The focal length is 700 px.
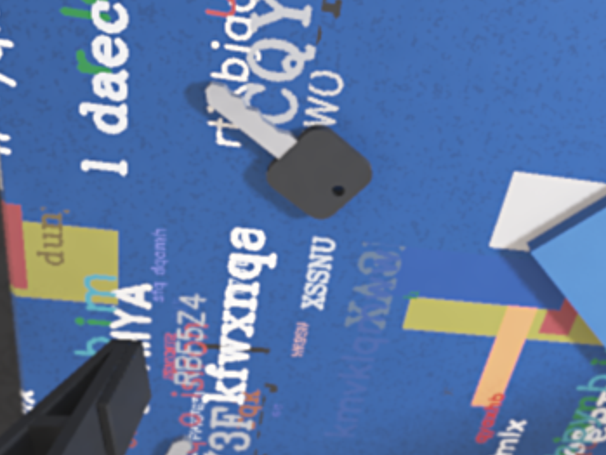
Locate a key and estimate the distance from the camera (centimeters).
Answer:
[299, 157], 20.1 centimeters

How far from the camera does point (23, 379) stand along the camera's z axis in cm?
25.9

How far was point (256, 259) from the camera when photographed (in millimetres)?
227

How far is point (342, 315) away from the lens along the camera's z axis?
241mm

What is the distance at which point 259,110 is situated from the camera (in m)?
0.196

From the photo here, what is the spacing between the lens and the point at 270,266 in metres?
0.229

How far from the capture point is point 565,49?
183mm

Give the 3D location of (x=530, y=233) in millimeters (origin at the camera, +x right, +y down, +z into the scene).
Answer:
(74, 2, 219)

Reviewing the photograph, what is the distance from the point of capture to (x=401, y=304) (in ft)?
0.780

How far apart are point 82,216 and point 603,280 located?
0.167 m

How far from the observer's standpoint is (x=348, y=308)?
0.783 ft

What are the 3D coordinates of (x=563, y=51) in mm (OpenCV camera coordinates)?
(72, -49, 183)
